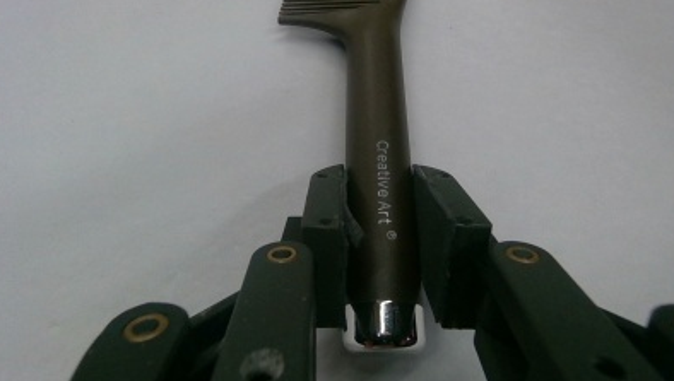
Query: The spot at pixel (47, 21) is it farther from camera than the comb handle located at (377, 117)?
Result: Yes.
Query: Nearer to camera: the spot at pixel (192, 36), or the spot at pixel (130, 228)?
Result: The spot at pixel (130, 228).
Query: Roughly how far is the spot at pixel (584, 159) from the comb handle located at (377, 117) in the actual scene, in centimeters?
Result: 7.8 centimeters.
